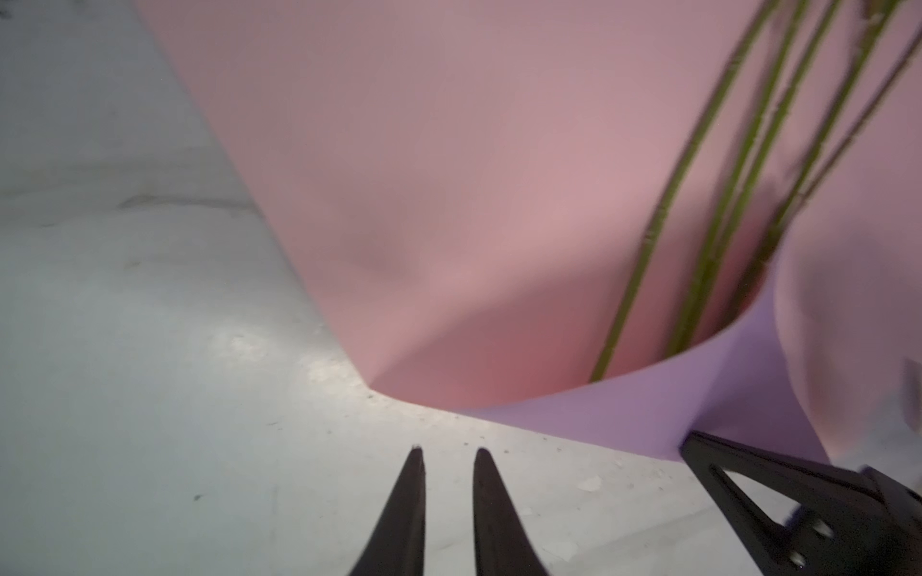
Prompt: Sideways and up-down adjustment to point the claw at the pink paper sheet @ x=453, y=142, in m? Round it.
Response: Correction is 0.00 m right and 0.08 m up.

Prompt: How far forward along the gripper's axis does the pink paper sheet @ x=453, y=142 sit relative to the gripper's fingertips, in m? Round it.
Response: It's 0.09 m.

